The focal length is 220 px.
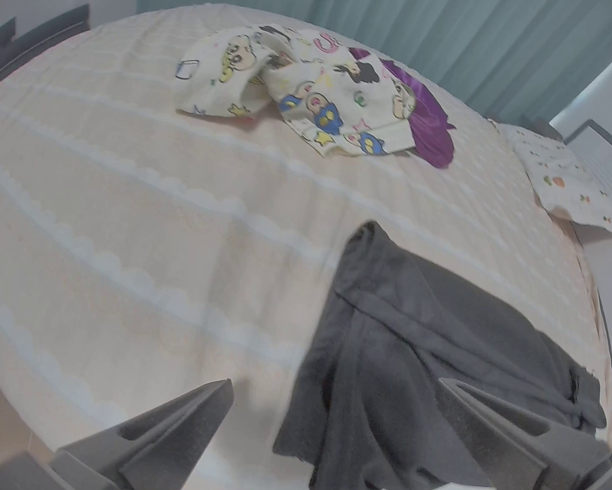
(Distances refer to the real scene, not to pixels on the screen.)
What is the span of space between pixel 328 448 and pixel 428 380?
3.27 inches

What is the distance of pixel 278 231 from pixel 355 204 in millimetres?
81

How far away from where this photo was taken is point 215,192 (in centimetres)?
17.4

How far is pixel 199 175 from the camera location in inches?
7.09

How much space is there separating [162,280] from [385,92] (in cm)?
32.2

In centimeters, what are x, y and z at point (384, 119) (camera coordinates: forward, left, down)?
(26.8, -9.9, -17.0)

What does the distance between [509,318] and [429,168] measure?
0.231 meters

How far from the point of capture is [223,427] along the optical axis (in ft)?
0.306

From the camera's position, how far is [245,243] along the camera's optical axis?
0.157 metres

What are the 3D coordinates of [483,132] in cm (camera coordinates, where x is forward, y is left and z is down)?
(61.6, -62.1, -43.2)

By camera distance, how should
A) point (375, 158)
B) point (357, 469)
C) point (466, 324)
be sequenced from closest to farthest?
1. point (357, 469)
2. point (466, 324)
3. point (375, 158)

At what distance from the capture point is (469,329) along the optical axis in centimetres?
15.1

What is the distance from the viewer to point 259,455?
88 mm

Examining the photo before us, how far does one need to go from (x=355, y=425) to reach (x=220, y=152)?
0.239 metres

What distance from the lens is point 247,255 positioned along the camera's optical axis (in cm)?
15.2

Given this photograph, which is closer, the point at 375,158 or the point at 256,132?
the point at 256,132

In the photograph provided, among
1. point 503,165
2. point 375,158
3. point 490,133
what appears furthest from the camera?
point 490,133

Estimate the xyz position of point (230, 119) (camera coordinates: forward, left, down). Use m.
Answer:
(0.232, 0.086, -0.141)

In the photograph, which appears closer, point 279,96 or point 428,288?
point 428,288

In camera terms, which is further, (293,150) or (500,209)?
(500,209)

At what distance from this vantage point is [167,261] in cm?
13.6

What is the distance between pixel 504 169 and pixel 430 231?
0.525 meters

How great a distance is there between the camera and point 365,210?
20.6 cm
